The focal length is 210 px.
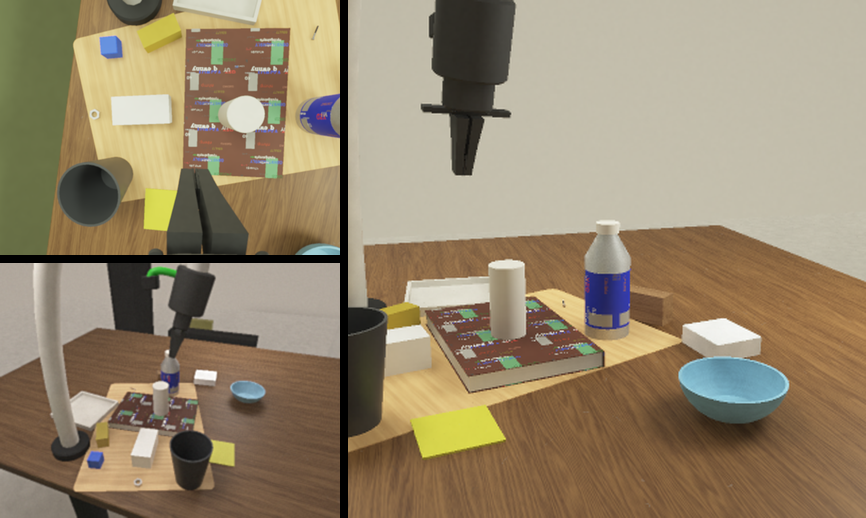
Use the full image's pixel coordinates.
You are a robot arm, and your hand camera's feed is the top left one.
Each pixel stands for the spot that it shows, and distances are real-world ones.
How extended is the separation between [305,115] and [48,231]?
0.900 metres

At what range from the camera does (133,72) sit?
1.189 ft

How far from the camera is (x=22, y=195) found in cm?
62.5

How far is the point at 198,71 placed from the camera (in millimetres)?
330

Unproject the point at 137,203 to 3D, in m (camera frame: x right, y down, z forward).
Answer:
(-0.058, 0.135, 0.376)

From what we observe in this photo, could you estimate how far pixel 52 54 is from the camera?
2.101 feet

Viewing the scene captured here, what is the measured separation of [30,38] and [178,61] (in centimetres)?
44.2

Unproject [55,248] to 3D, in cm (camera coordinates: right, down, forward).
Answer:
(-21.5, 22.7, 39.9)

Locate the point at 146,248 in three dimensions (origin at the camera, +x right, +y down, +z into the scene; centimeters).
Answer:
(-4.2, 21.8, 37.9)

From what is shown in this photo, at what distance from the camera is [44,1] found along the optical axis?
576mm

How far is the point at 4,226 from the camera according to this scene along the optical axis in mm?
580

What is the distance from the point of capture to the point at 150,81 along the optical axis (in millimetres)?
360

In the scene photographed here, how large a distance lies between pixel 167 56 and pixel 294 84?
0.699 ft

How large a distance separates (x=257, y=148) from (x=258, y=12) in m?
0.219

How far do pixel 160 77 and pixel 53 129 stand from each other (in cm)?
51.8

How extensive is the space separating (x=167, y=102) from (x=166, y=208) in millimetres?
187

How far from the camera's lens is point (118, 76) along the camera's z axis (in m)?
0.366

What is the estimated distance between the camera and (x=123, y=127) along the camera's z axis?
37.0 centimetres
